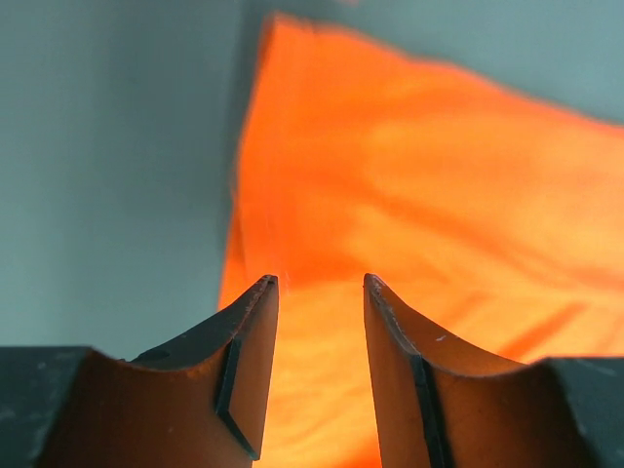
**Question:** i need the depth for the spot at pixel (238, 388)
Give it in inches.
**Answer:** 3 in

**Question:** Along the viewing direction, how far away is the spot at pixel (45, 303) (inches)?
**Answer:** 7 in

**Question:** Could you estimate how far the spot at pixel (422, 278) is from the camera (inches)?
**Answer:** 9 in

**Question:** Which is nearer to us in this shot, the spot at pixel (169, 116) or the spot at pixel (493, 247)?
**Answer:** The spot at pixel (169, 116)

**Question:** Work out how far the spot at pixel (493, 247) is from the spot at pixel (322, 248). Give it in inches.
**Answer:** 4 in

